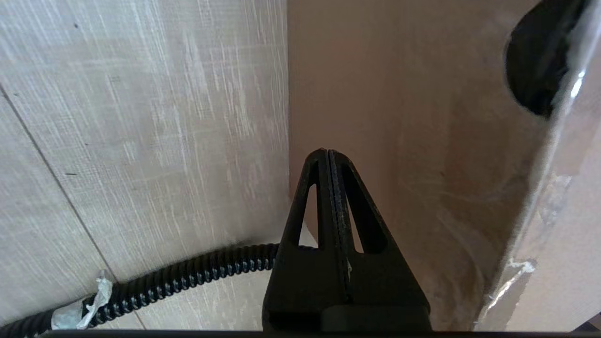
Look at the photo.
Prompt: Which object, the spot at (144, 323) or the spot at (43, 206), has more distance to the camera?
a: the spot at (43, 206)
b: the spot at (144, 323)
Response: b

Prompt: What's the distance from my viewpoint to the spot at (127, 186)?
a: 9.1 cm
b: 21.9 cm
c: 14.1 cm
Response: b

Prompt: Please give distance of the spot at (127, 186) from the spot at (148, 211).
a: 2.4 cm
b: 5.3 cm
c: 1.1 cm
d: 0.5 cm
Response: a

Prompt: How much distance separates the camera from the spot at (148, 211)?
a: 75.4 cm
b: 41.8 cm
c: 136.0 cm
d: 23.1 cm
Response: d

Prompt: What's the spatial distance between the spot at (144, 323) and the spot at (43, 206)?
a: 1.8 cm
b: 13.9 cm
c: 7.1 cm
d: 3.6 cm
Response: b

Prompt: Depth check: which is nearer the camera, the spot at (184, 70) or the spot at (205, 212)?
a: the spot at (184, 70)
b: the spot at (205, 212)
Response: a

Prompt: Depth estimate for the spot at (118, 243), please.
a: 38.4 cm
b: 62.6 cm
c: 102.1 cm
d: 23.5 cm
Response: d

